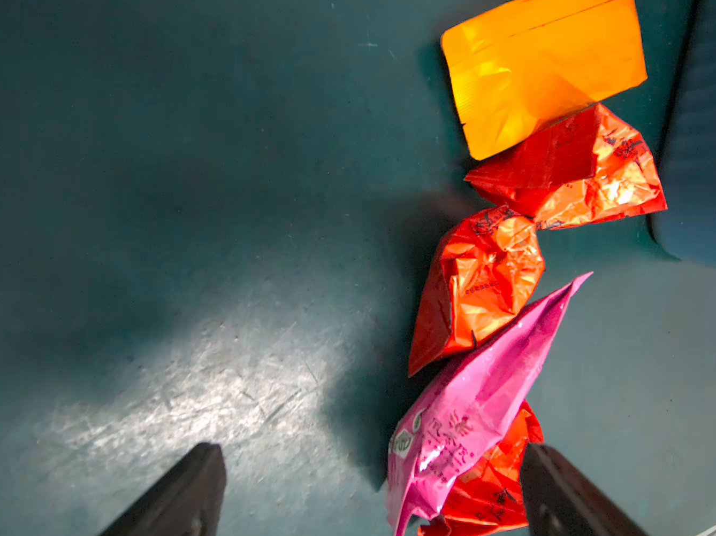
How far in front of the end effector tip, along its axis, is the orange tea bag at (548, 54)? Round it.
Something like 13cm.
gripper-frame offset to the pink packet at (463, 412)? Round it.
Using the gripper's own axes, the move from the fingertips to the pink packet at (463, 412) is 4cm to the right, 3cm down and 5cm forward.
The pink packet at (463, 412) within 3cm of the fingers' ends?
no
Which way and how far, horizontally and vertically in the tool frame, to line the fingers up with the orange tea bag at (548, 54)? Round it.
Move the gripper 8cm to the right and 10cm up.
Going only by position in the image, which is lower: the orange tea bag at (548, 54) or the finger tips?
The finger tips are lower in the image.
